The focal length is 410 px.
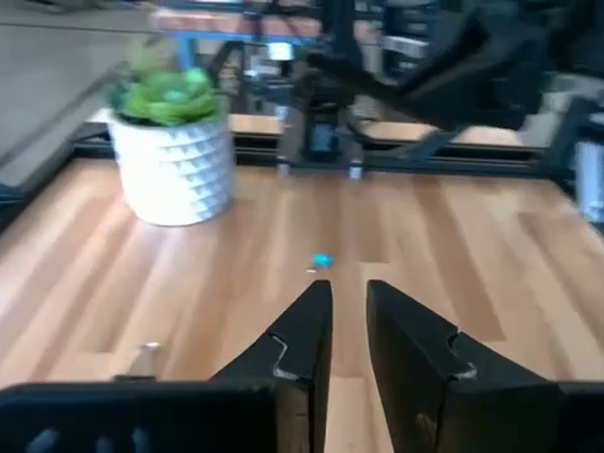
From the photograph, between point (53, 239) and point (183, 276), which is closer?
point (183, 276)

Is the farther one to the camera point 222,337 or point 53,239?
point 53,239

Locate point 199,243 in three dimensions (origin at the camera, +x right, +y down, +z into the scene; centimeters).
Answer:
(-11.8, 2.0, 47.6)

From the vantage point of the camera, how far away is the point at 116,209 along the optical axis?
1.718 feet

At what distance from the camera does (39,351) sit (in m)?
0.356

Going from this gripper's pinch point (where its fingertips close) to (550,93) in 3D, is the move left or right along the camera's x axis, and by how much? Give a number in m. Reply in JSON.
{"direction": "right", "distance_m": 0.119}

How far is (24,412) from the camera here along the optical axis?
3.6cm

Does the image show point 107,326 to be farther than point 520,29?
Yes

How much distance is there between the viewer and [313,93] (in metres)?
0.554

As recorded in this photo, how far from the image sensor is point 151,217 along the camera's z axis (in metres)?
0.498

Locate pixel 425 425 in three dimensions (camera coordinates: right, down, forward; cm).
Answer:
(2.1, 3.4, 6.7)

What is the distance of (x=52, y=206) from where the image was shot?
0.524 metres

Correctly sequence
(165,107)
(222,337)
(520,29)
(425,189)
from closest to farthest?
(520,29) → (222,337) → (165,107) → (425,189)

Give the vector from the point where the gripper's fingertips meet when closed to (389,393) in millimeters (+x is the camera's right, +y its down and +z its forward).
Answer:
(4, 16, -23)

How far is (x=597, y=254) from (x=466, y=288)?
0.192m

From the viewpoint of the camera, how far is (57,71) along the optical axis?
3.404 metres

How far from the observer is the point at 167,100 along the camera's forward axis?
422 millimetres

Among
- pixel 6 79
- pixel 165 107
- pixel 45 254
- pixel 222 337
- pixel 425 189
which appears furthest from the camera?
pixel 6 79

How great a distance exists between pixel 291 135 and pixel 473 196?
290 mm

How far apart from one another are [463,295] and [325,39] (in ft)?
1.135

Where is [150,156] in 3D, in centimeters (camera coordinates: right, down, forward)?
(-16.2, -7.5, 44.2)

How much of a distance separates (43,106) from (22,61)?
1083 mm

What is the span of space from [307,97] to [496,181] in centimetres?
31.0

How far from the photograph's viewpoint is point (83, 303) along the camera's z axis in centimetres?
40.1

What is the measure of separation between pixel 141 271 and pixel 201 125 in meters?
0.167

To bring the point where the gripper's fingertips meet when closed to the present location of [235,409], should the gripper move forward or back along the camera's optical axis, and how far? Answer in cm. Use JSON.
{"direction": "back", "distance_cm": 7.3}

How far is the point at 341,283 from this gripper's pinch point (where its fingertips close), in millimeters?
325
